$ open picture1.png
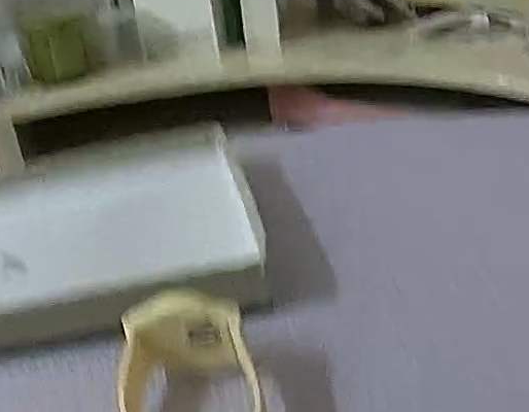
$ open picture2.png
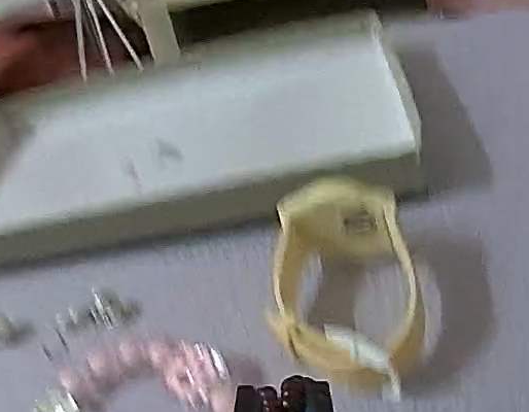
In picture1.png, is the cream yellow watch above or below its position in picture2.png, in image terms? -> below
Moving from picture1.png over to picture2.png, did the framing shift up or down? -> down
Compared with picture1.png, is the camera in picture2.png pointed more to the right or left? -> left
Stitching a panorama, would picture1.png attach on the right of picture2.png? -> yes
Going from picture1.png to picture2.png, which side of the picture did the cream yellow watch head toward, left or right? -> right
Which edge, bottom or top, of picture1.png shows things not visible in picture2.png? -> top
